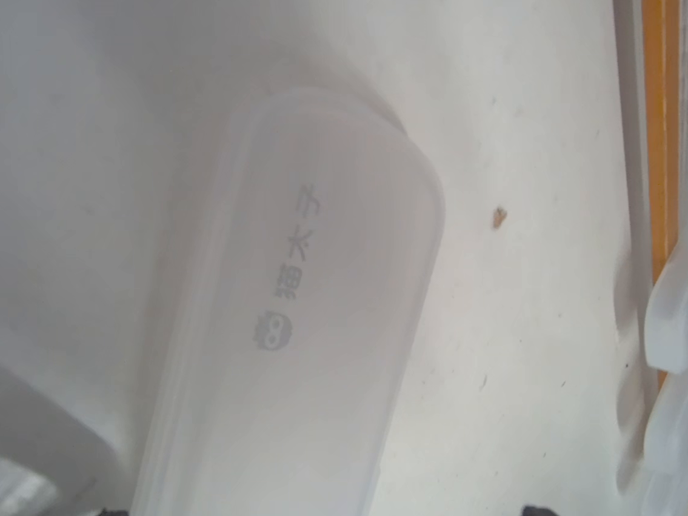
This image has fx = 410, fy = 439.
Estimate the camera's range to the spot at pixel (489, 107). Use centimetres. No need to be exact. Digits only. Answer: 17
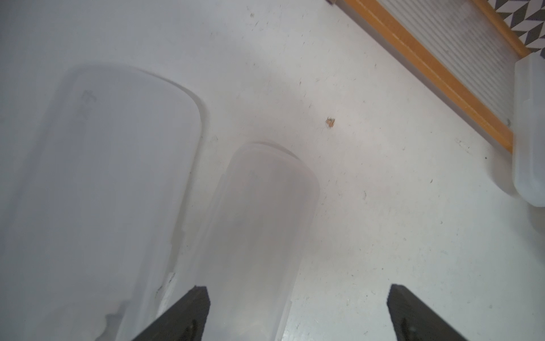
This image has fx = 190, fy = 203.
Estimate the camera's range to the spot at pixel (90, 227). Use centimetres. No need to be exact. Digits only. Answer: 12
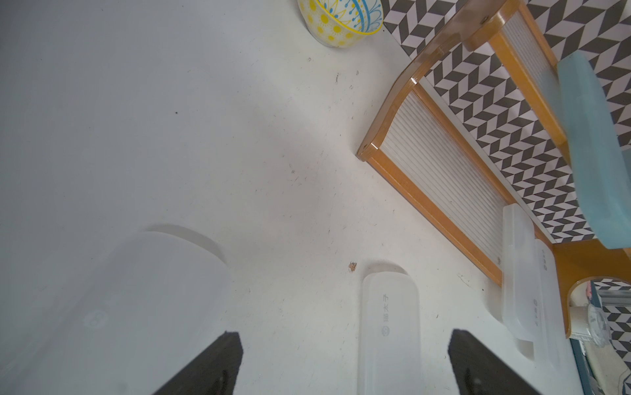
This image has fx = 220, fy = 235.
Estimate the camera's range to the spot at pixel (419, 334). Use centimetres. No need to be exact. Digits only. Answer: 27
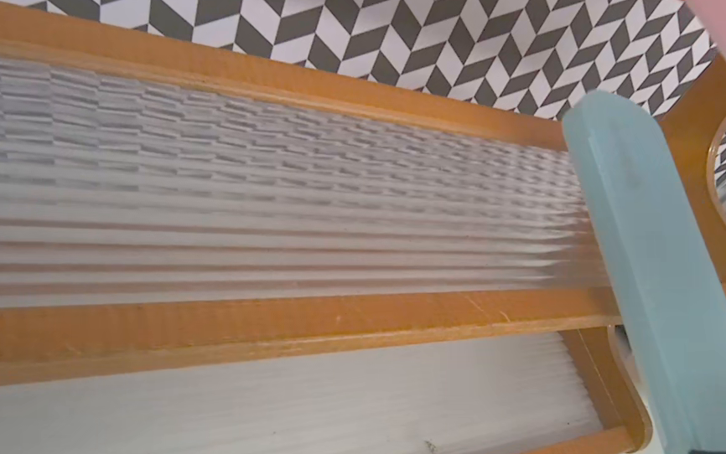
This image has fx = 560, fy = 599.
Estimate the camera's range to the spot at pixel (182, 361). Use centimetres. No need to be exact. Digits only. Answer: 19
